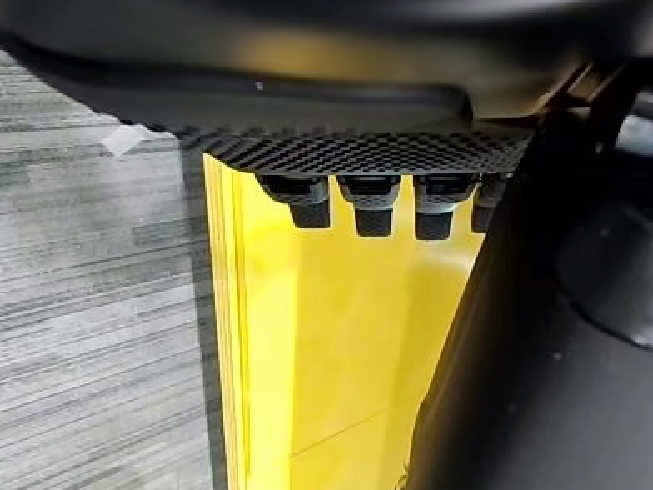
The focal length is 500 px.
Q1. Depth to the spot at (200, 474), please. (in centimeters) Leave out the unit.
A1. 94.8

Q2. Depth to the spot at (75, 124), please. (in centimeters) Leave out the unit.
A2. 63.0

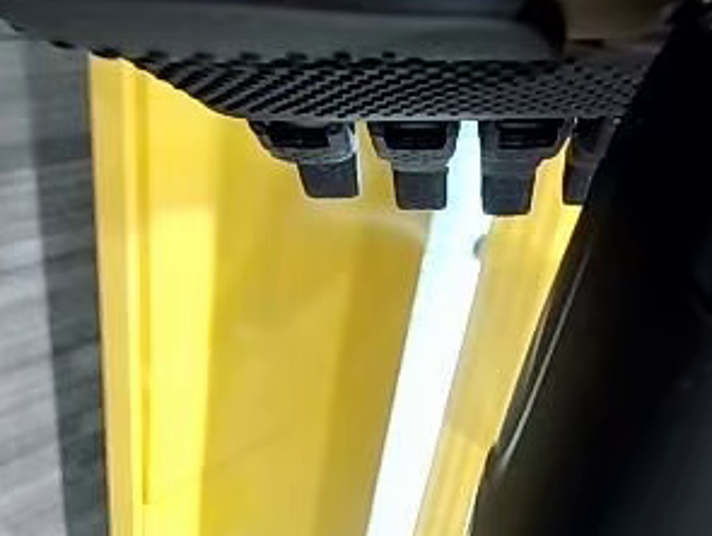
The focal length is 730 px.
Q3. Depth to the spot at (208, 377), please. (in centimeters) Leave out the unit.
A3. 80.3

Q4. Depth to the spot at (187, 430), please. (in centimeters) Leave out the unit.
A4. 81.2

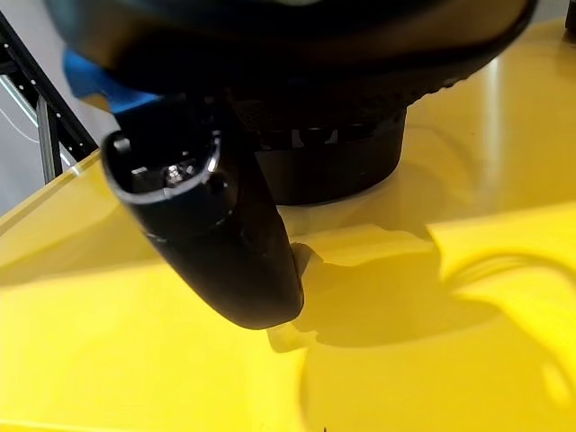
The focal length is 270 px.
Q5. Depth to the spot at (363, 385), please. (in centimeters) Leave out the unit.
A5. 8.0

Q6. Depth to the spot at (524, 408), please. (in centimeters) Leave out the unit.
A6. 6.6

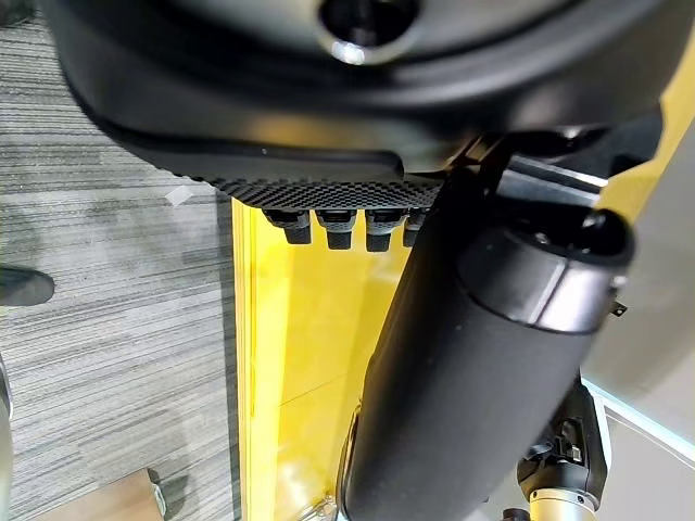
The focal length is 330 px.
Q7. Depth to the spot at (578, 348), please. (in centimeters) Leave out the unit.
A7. 6.7

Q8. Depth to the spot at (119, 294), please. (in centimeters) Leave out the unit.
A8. 62.0

